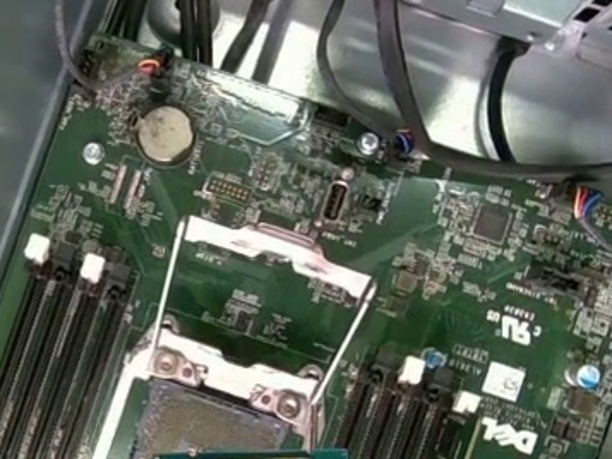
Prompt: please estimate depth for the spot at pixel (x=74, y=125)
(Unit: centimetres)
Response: 24.7

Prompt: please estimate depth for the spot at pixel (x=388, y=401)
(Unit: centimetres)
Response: 24.3

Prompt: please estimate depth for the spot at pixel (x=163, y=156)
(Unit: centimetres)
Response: 24.5

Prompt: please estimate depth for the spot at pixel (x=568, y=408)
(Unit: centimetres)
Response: 25.3

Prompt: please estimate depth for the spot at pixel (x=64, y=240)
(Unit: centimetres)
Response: 24.2

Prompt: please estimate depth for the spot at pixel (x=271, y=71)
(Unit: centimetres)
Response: 27.2

